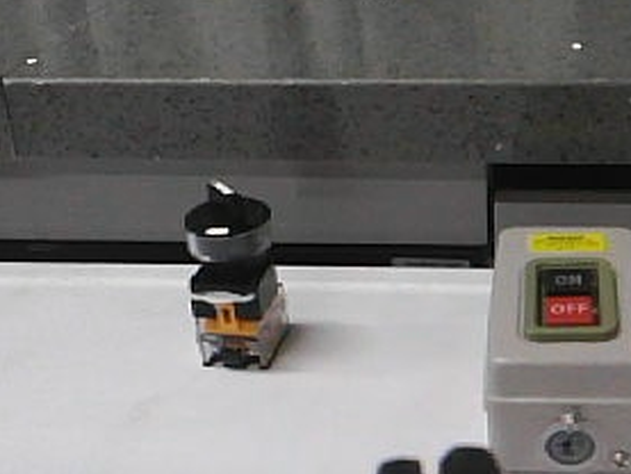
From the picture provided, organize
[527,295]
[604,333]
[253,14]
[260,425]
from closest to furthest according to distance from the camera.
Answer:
1. [604,333]
2. [527,295]
3. [260,425]
4. [253,14]

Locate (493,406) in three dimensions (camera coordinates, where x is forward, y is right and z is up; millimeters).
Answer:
(379, 61, -58)

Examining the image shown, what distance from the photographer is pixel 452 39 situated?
544 millimetres

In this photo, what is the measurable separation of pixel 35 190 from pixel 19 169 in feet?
0.041

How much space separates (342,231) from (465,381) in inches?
4.84

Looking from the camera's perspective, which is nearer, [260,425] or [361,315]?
[260,425]

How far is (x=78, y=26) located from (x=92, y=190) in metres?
0.104

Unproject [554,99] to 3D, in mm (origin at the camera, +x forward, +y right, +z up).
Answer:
(477, 103, 60)

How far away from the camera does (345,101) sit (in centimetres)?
49.9

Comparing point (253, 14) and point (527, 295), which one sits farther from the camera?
point (253, 14)

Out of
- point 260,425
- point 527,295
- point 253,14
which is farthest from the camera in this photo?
point 253,14

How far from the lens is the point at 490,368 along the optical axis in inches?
14.79

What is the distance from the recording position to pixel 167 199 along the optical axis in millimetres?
552

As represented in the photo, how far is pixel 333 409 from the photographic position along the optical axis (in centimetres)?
44.1

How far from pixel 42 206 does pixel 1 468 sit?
0.173m

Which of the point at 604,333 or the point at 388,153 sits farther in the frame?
the point at 388,153

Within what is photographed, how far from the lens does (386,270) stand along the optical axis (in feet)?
1.760

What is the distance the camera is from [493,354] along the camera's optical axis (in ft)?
1.237

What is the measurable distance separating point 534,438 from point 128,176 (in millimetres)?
255

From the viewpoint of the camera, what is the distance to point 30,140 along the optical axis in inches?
21.26

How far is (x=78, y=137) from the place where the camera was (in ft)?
1.753

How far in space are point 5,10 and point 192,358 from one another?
0.893ft

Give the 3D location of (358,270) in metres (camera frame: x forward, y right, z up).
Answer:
(0.539, 0.021, -0.016)
